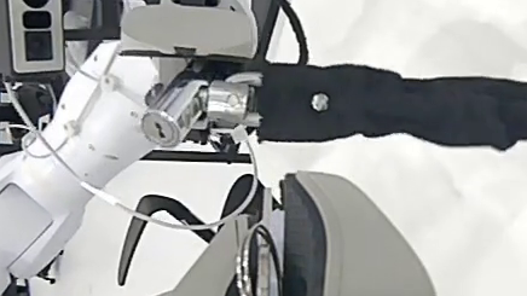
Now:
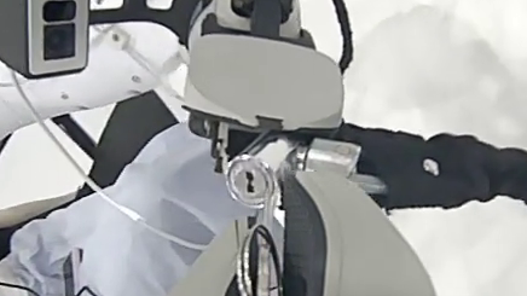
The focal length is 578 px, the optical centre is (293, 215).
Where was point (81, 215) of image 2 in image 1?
out of view
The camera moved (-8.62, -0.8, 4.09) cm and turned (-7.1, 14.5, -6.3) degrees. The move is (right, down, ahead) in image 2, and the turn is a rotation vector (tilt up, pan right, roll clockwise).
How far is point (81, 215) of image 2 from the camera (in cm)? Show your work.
In image 1: out of view, so can't triangulate
Depth ≈ 86.4 cm
